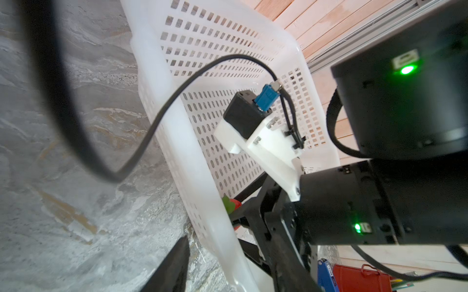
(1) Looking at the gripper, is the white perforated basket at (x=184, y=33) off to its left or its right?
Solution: Left
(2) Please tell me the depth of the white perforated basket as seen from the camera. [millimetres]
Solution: Approx. 172mm
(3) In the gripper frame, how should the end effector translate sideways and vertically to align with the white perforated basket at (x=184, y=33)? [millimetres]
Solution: Left by 48mm, up by 112mm
